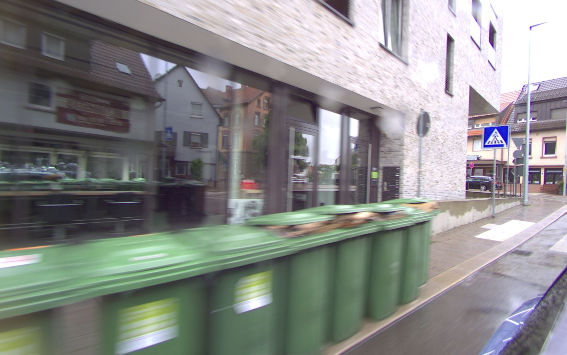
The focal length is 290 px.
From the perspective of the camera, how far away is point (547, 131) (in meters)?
29.9

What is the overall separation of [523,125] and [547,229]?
108ft

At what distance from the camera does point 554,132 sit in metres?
29.5

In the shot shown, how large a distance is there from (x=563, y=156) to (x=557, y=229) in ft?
95.3

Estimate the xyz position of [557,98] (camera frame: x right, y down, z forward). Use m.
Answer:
(28.31, -7.41, 29.83)

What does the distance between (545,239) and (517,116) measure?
34441mm

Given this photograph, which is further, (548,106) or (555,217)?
(548,106)

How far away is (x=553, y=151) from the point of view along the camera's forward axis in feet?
108

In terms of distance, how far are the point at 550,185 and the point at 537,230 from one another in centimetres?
2967

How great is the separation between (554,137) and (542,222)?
29867mm

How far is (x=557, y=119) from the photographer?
96.8 ft

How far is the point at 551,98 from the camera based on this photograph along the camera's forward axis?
30306 mm

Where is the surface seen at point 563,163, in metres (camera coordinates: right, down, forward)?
(27.73, -1.01, 28.59)

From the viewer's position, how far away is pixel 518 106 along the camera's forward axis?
34.1m

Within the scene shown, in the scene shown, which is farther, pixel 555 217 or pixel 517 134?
pixel 517 134

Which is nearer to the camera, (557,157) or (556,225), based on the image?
(556,225)

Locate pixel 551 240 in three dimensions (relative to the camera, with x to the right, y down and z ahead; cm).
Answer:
(633, 149, 683)

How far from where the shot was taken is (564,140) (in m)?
28.8

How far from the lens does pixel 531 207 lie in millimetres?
12128

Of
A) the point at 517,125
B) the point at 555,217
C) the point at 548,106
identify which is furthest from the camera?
the point at 517,125

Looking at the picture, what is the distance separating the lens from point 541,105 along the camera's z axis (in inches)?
1218

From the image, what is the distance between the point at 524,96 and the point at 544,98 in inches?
171

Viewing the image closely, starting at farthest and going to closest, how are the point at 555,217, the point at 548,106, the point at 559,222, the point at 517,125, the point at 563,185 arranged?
the point at 517,125 > the point at 548,106 > the point at 563,185 > the point at 555,217 > the point at 559,222
